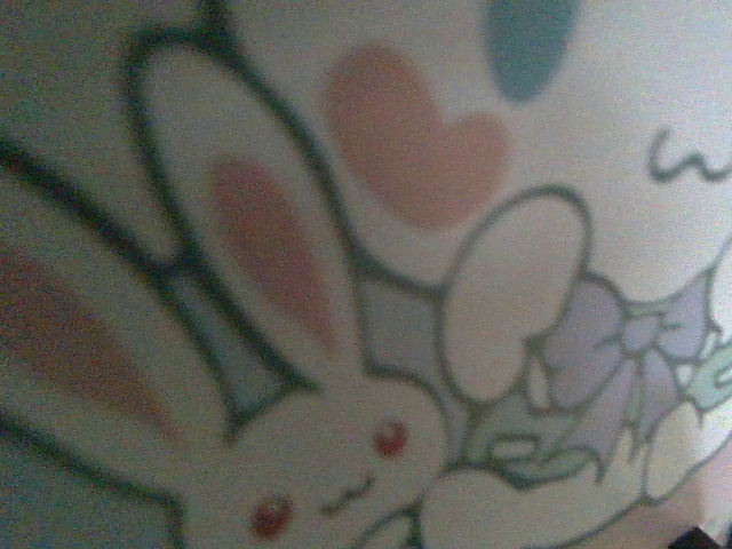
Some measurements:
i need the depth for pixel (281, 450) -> 2.6 cm
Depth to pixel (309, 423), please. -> 2.7 cm
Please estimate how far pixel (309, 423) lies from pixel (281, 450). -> 0.2 cm
